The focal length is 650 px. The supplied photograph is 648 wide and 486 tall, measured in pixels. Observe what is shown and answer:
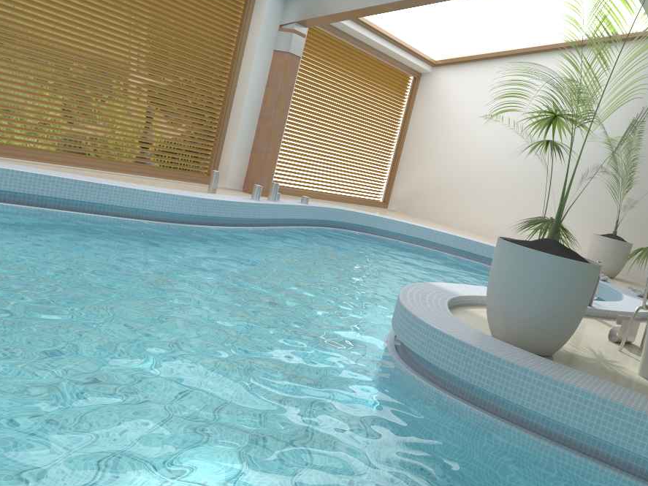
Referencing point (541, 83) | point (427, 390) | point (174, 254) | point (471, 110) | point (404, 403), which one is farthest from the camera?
point (471, 110)

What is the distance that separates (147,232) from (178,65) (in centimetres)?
361

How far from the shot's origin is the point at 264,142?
32.3 ft

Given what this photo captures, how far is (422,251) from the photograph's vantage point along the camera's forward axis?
10201 millimetres

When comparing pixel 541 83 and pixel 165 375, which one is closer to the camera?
pixel 165 375

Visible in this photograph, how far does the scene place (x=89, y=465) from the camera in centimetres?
215

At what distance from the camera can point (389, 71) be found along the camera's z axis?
13.2 metres

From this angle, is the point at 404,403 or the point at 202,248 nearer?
the point at 404,403

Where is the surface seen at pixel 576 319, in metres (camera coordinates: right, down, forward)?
(1.55, 0.47, 3.93)

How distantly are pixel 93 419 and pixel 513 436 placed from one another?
2.03 metres

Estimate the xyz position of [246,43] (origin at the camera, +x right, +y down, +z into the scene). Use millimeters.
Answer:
(-1143, -2949, 9577)

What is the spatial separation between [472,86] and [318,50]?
12.0ft

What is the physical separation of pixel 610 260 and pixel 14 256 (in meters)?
9.11

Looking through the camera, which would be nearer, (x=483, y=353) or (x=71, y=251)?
(x=483, y=353)

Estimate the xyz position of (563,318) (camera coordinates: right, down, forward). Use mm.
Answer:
(1445, 454, 3874)

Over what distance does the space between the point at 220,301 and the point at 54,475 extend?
2475 millimetres

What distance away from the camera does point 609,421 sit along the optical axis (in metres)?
3.14

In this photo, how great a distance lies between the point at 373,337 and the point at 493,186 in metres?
9.08

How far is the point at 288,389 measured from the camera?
3200 mm

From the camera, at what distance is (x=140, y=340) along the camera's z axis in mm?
3396

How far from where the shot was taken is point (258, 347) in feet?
12.2

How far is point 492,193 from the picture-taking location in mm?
12893

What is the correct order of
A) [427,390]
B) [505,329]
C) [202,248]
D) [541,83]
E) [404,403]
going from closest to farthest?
1. [404,403]
2. [427,390]
3. [505,329]
4. [202,248]
5. [541,83]
